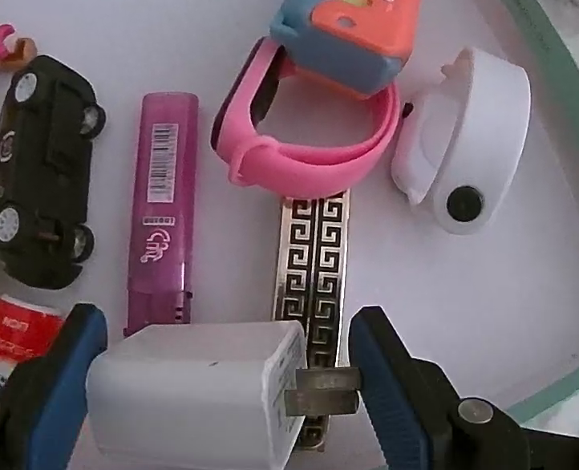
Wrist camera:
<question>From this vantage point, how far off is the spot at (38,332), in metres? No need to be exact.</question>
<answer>0.13m</answer>
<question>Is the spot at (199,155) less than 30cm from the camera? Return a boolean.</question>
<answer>true</answer>
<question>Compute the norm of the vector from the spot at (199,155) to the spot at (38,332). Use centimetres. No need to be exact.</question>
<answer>8cm</answer>
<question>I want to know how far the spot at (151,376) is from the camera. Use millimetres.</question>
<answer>97mm</answer>
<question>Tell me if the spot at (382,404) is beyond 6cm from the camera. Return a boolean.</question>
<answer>true</answer>
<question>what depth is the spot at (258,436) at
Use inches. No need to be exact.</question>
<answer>4in</answer>
